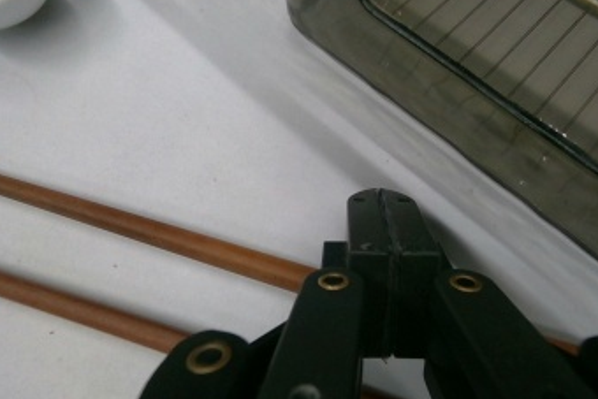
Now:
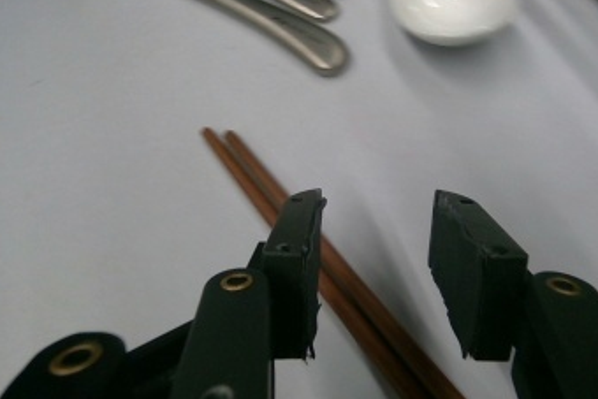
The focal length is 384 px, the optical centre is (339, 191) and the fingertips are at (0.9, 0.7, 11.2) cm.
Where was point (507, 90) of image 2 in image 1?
[92, 54]
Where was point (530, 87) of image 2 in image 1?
[115, 43]
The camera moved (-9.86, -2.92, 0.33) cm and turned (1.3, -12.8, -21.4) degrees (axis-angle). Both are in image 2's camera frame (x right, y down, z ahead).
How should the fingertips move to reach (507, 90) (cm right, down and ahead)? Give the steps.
In image 1: (92, 54)
Lens distortion: small
With the camera's turn undone = (92, 54) rotated by (-1.3, 12.8, 21.4) degrees = (256, 18)
Parallax in x = 256 - 507 = -251 px
Pixels from centre = 256 - 339 = -83 px
Depth = (focal length * move right - pixels from centre * move ahead) / parallax = (384 * (-9.86) - (-83) * 0.33) / (-251) = (-3786.24 - (-27.39)) / (-251) = -3758.85 / (-251) = 15.0 cm
Right of the camera = (x - centre x) * depth / focal length = (507 - 339) * 15.0 / 384 = 6.6 cm
Down from the camera = (y - centre y) * depth / focal length = (90 - 191) * 15.0 / 384 = -3.9 cm
Offset = (right, down, depth) - fingertips = (6.6, -3.9, 15.0) - (0.9, 0.7, 11.2) = (5.7, -4.6, 3.8) cm
Would closing now pinch that exact spot? no
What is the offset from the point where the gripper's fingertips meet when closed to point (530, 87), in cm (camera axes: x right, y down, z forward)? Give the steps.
In image 1: (115, 43)
Lens distortion: small
With the camera's turn undone = (115, 43) rotated by (-1.3, 12.8, 21.4) degrees = (277, 14)
Parallax in x = 277 - 530 = -253 px
Pixels from centre = 277 - 339 = -62 px
Depth = (focal length * move right - pixels from centre * move ahead) / parallax = (384 * (-9.86) - (-62) * 0.33) / (-253) = (-3786.24 - (-20.46)) / (-253) = -3765.78 / (-253) = 14.9 cm
Right of the camera = (x - centre x) * depth / focal length = (530 - 339) * 14.9 / 384 = 7.4 cm
Down from the camera = (y - centre y) * depth / focal length = (87 - 191) * 14.9 / 384 = -4.0 cm
Offset = (right, down, depth) - fingertips = (7.4, -4.0, 14.9) - (0.9, 0.7, 11.2) = (6.5, -4.7, 3.7) cm
Would closing now pinch that exact spot? no
